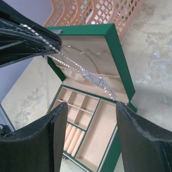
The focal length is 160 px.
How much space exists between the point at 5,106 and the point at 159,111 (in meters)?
0.648

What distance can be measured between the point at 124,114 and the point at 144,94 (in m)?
0.298

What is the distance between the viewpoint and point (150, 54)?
1.385 feet

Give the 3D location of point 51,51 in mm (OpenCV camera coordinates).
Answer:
(-36, -36, 166)

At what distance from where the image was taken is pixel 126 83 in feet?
1.009

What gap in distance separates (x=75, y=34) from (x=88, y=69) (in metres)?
0.115

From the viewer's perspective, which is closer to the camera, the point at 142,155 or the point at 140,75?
the point at 142,155

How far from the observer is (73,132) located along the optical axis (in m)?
0.381

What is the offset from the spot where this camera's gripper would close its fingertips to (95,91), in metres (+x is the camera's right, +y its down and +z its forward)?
(0.018, -0.004, 0.245)

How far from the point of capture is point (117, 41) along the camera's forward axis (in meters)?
0.248

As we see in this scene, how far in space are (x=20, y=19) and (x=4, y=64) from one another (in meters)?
0.054

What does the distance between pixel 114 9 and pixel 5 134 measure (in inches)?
23.02

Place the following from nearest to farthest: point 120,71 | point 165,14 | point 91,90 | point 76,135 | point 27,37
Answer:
point 27,37, point 120,71, point 76,135, point 91,90, point 165,14

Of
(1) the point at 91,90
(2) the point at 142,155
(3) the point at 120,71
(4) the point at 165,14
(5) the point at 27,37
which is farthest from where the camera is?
(4) the point at 165,14

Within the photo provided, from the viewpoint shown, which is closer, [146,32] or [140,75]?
[140,75]

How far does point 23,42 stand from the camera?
0.504ft

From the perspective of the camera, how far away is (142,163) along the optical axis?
0.068m

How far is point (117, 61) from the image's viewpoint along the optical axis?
263mm

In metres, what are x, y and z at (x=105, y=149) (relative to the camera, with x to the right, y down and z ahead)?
(0.042, 0.139, 0.335)

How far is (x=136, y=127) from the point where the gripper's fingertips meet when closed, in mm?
71

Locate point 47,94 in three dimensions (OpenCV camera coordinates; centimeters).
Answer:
(-14.0, 3.2, 56.9)

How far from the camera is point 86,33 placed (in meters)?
0.248

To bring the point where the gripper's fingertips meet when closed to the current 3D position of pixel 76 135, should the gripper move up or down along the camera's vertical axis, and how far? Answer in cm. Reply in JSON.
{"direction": "down", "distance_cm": 10.0}

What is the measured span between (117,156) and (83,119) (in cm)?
12.2

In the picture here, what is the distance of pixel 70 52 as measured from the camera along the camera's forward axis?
35.3 cm

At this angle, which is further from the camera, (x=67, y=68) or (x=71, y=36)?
(x=67, y=68)

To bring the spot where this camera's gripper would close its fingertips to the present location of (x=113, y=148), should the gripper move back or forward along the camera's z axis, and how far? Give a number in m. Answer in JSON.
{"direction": "forward", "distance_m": 0.171}
